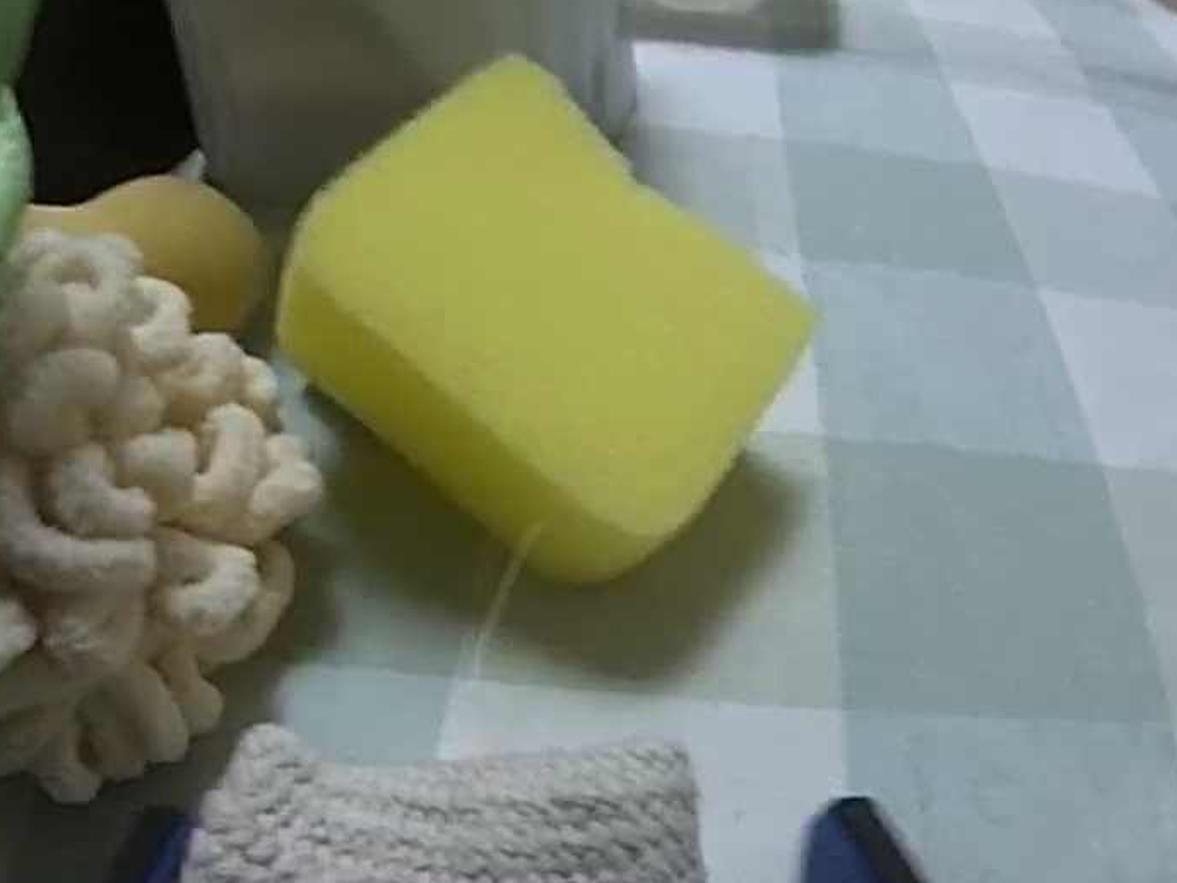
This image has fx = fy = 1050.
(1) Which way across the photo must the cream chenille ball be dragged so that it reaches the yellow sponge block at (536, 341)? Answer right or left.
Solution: right
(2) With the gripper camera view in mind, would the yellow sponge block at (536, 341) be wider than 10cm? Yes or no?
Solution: no
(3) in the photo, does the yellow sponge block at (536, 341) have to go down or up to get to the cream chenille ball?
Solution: down
